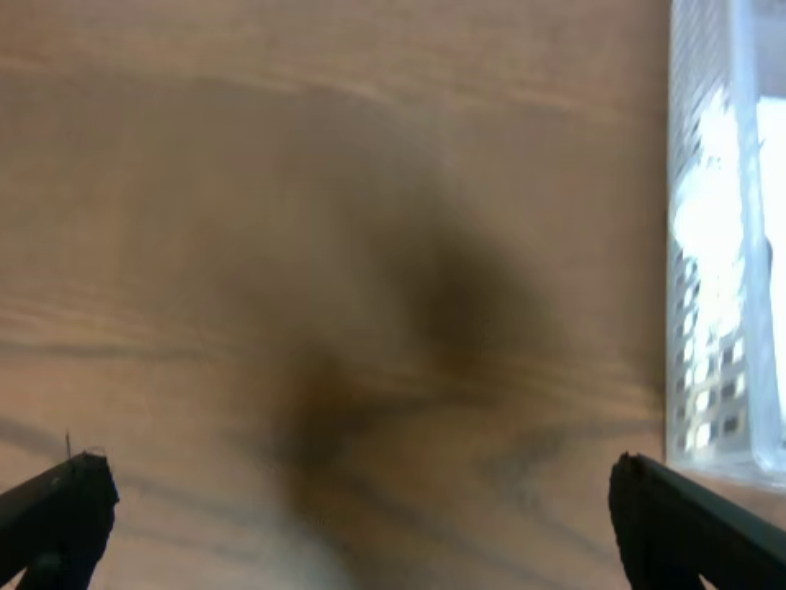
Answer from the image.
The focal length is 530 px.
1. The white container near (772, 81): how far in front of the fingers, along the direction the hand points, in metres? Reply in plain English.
Ignoring sideways offset, the white container near (772, 81) is ahead of the fingertips along the approach axis by 0.284m.
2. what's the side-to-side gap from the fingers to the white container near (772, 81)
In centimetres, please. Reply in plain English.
Compared with the fingertips, the white container near (772, 81) sits off to the side by 25.9cm right.
